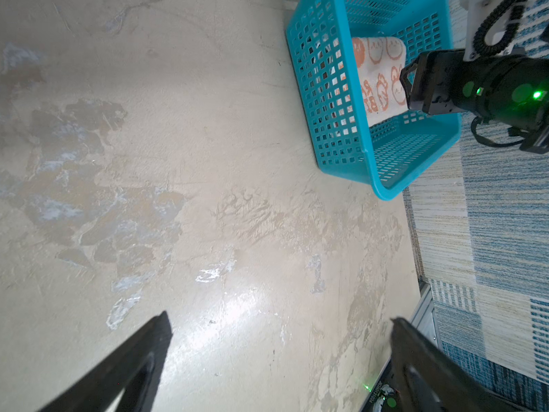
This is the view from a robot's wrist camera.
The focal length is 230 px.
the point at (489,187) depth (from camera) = 437mm
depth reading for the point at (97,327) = 190mm
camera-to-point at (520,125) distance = 216mm
